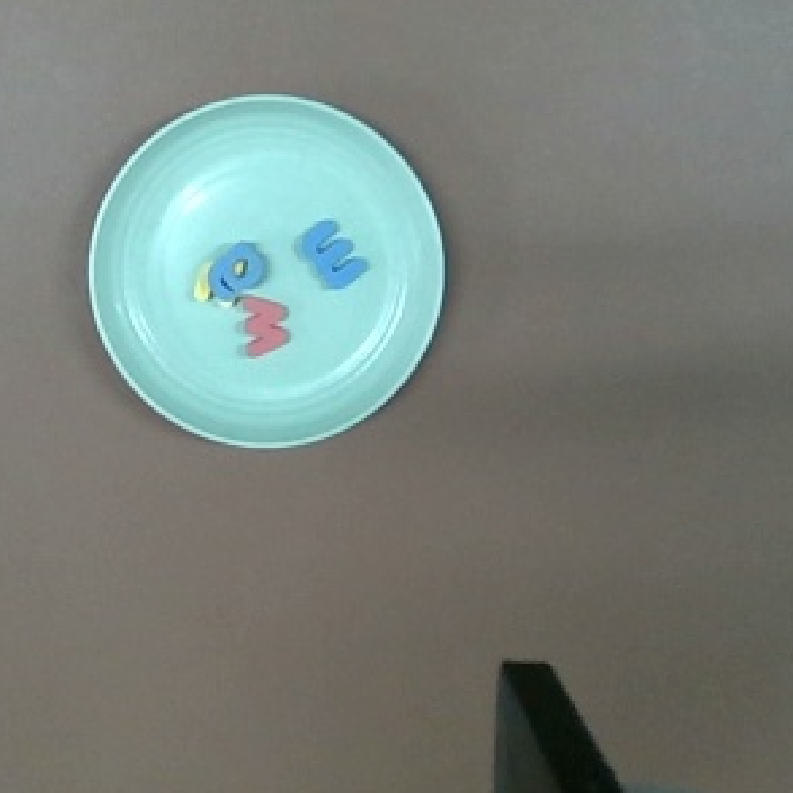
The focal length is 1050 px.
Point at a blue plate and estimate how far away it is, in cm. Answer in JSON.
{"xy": [252, 179], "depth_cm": 60.0}
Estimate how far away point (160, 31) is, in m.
0.593
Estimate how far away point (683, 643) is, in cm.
64.8
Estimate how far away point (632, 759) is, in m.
0.658
